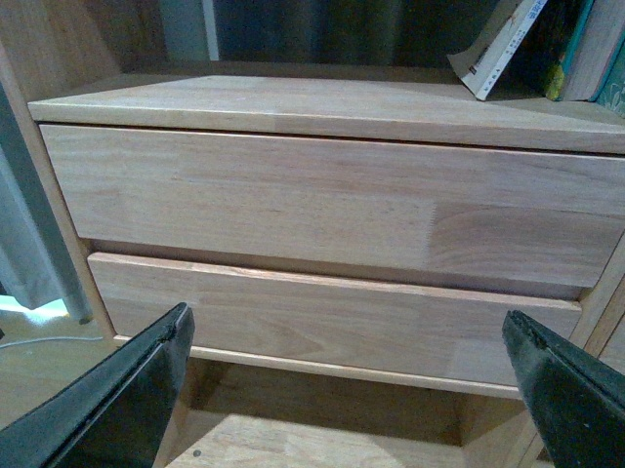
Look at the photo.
For the grey drape @ (24, 224) versus the point at (102, 54), closer to the camera is the point at (102, 54).
Along the depth axis, the point at (297, 447) lies beyond the point at (88, 373) by sixty-five centimetres.
Measured from the camera, the point at (595, 260) is thirty-six centimetres away.
When the point at (620, 124) and the point at (456, 297) are compared by camera distance, the farther is the point at (456, 297).
Seen from the camera, the point at (619, 335) lies at a depth of forty centimetres.
Taking depth into account, the point at (595, 260) and the point at (102, 54) are fifty-nine centimetres apart.
